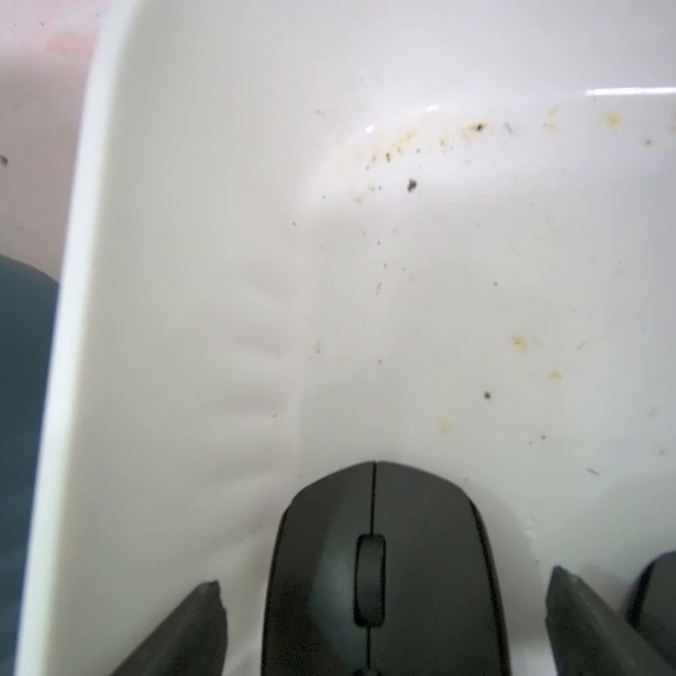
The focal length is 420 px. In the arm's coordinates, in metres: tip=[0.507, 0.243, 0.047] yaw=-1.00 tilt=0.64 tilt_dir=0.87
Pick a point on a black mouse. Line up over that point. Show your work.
Black mouse: pixel (378, 646)
Going straight down, the gripper lands at: (385, 602)
Offset right in the picture ≈ -0.001 m
Offset up in the picture ≈ -0.007 m
Picture right, in the arm's axes = (cos(yaw), sin(yaw)) = (cos(-1.00), sin(-1.00)) = (0.540, -0.841)
Picture up, in the arm's axes = (-sin(yaw), cos(yaw)) = (0.841, 0.540)
Move = offset right × picture right + offset up × picture up = -0.001 × (0.540, -0.841) + (-0.007) × (0.841, 0.540) = (-0.006, -0.003) m
Goal = tip + move = (0.507, 0.243) + (-0.006, -0.003) = (0.501, 0.240) m
Length of the move = √((-0.006)² + (-0.003)²) = 0.007 m
Lined up before the move (within 0.02 m)? 0.007 < 0.02, so yes
